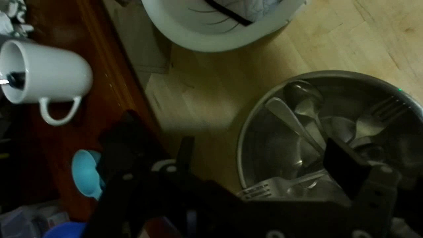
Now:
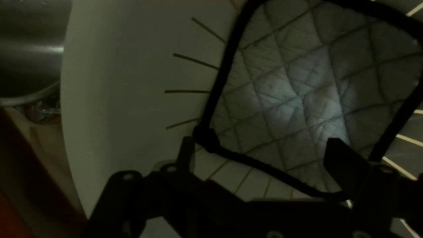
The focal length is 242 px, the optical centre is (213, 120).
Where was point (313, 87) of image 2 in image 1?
out of view
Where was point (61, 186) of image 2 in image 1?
[127, 48]
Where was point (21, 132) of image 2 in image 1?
[111, 15]
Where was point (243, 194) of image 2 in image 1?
[219, 27]
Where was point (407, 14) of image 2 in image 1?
out of view
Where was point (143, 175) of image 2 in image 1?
on the gripper
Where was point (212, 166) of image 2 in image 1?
[205, 11]
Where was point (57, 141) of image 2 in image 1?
[129, 19]
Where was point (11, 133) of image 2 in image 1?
[105, 15]
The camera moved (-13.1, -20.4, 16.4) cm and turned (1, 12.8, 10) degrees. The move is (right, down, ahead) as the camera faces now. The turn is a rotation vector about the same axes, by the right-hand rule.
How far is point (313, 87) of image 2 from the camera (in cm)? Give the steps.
In image 1: out of view, so can't triangulate
Depth ~ 20.6 cm
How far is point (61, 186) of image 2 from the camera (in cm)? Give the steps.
In image 1: (127, 48)
Lens distortion: small
With the camera's turn undone = (127, 48) rotated by (-1, -12.8, -10) degrees = (48, 67)
Parallax in y = 67 - 186 = -119 px
Pixels from centre = 67 - 120 = -53 px
Depth = (focal length * move down - pixels from centre * move ahead) / parallax = (242 * (-20.4) - (-53) * 16.4) / (-119) = (-4936.8 - (-869.2)) / (-119) = -4067.6 / (-119) = 34.2 cm
